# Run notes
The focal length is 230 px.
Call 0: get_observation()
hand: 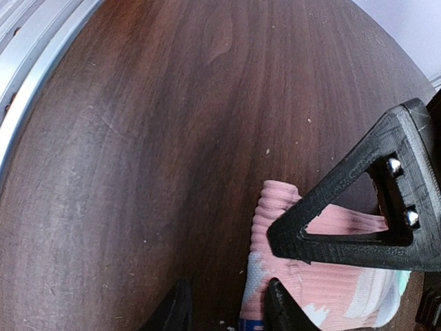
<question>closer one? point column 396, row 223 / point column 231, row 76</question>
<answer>Point column 396, row 223</answer>
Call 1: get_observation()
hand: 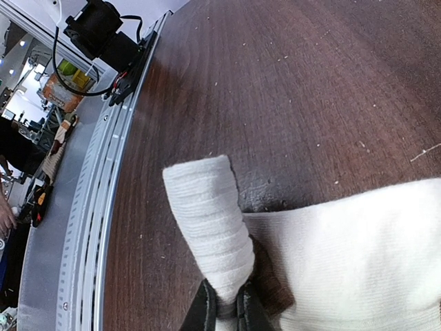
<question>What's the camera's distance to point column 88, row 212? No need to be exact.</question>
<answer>24 cm</answer>
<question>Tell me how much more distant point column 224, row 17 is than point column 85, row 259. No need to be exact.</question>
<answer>4 cm</answer>
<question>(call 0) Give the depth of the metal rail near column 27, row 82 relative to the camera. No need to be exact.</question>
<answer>9 cm</answer>
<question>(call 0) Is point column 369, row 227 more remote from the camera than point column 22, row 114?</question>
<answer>Yep</answer>
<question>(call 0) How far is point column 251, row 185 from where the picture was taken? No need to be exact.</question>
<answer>13 cm</answer>
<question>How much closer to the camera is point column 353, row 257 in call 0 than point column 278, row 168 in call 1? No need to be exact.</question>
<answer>4 cm</answer>
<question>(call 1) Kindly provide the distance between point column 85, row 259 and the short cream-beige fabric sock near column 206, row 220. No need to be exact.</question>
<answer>21 cm</answer>
